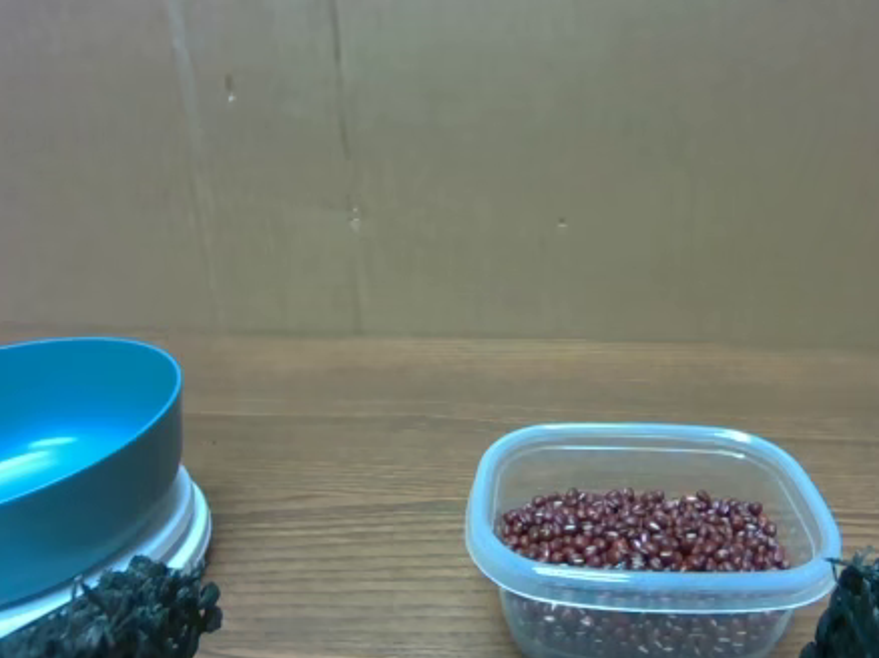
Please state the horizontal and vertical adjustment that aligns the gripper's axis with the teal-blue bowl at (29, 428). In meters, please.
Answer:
0.282 left, 0.120 down
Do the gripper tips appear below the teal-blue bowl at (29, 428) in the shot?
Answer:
yes
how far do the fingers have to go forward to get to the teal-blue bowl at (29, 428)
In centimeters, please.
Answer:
24.7
